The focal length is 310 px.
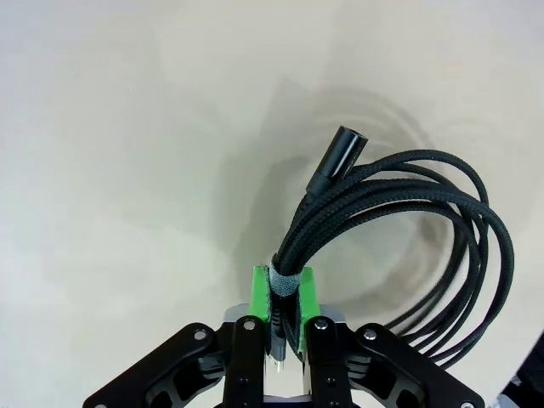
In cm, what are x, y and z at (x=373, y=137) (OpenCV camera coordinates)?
(5.2, -3.8, 15.1)

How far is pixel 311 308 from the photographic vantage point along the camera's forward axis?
0.12m

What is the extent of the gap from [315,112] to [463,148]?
90 mm

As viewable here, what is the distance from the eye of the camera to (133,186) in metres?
0.16

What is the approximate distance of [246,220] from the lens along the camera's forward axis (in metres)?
0.17

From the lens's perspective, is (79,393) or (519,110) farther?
(79,393)

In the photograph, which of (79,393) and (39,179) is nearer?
(39,179)

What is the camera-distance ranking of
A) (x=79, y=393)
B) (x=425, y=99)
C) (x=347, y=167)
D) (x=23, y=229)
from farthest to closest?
(x=79, y=393), (x=23, y=229), (x=425, y=99), (x=347, y=167)

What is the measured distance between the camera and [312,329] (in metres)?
0.10

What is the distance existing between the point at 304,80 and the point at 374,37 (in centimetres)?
4.3

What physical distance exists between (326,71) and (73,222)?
0.17 metres

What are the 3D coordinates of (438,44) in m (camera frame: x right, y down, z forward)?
(0.088, -0.089, 0.132)

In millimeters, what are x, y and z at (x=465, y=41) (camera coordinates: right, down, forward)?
(107, -95, 130)

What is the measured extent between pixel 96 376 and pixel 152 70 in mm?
263

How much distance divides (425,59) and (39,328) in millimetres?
355

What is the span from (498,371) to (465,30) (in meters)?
0.32

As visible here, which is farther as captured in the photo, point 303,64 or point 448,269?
point 448,269

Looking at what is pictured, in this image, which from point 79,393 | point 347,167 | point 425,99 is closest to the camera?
point 347,167

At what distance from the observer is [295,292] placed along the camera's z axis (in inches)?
5.53

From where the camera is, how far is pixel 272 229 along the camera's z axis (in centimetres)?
17.0

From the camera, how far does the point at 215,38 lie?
134 mm

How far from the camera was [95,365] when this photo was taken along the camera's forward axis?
0.22 meters

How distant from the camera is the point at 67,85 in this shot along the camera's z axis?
13.9cm
